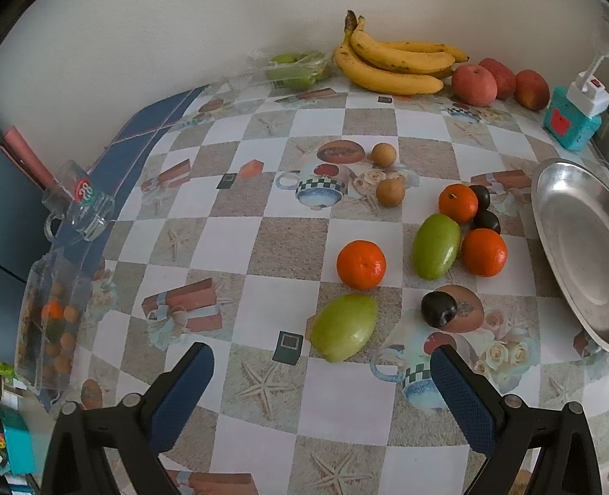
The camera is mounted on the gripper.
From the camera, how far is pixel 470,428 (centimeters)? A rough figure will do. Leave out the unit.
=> 6
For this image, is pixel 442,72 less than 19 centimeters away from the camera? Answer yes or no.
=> no
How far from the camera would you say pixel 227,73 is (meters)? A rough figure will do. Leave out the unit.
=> 0.46
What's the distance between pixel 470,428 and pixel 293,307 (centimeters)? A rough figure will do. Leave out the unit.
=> 16
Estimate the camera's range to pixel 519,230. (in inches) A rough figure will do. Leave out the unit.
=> 8
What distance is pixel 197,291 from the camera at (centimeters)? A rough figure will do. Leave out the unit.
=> 23
